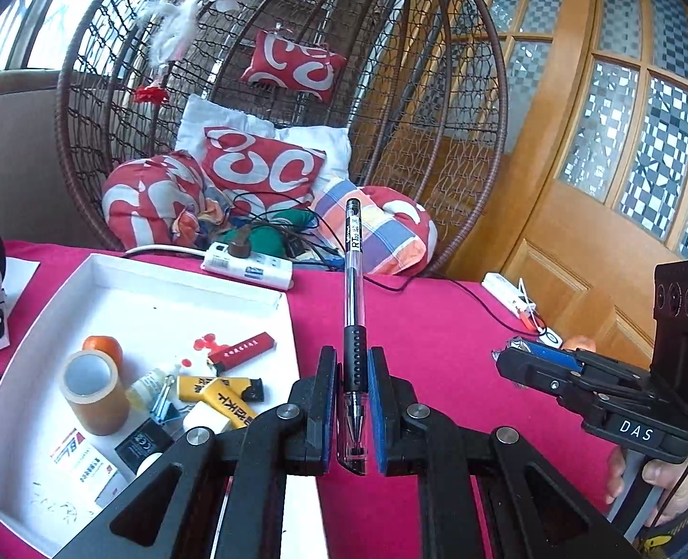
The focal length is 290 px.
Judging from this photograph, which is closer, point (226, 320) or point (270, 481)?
point (270, 481)

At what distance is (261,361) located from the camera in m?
0.29

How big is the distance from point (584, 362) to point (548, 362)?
0.06 meters

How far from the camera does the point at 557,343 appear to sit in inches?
21.11

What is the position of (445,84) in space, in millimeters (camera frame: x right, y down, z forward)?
(306, -600, 709)

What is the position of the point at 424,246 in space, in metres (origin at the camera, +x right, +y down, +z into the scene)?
(0.155, -0.064, 0.547)

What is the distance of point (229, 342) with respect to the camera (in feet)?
0.96

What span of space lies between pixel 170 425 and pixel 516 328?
655mm

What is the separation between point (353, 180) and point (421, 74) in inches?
19.11

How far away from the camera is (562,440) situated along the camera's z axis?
0.983 feet

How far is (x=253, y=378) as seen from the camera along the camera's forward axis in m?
0.27

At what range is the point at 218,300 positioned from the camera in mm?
320

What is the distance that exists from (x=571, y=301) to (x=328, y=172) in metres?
0.80

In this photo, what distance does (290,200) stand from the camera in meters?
0.80

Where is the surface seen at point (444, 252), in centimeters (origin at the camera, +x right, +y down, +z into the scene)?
(23.3, -6.4, 65.3)

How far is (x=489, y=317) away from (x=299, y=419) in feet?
1.94

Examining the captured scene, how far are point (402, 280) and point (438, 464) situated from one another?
0.53m

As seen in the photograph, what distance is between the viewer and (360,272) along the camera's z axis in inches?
5.85

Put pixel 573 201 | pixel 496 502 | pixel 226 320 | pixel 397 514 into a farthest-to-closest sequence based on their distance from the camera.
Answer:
pixel 573 201, pixel 226 320, pixel 397 514, pixel 496 502

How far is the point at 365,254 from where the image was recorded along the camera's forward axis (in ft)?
1.99

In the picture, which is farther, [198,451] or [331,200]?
[331,200]

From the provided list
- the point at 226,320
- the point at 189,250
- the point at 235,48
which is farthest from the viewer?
the point at 235,48
